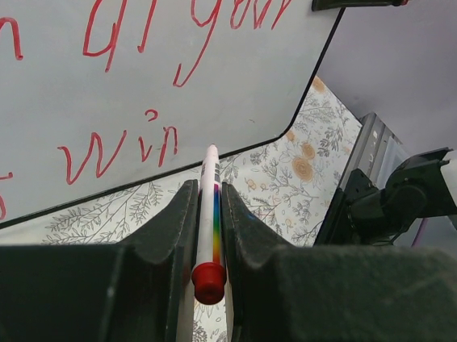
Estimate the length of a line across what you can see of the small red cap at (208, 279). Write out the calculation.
True size ≈ 1.1 cm
Edges: (208, 263), (208, 304)
Apparent size = 304 − 263 = 41 px
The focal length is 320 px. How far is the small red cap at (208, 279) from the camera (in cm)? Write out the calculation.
Depth = focal length × true size / apparent size = 320 × 1.1 / 41 = 8.6 cm
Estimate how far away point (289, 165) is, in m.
0.451
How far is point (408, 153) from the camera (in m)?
0.674
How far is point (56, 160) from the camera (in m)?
0.215
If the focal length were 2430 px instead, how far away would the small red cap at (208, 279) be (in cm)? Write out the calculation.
Depth = focal length × true size / apparent size = 2430 × 1.1 / 41 = 65.2 cm
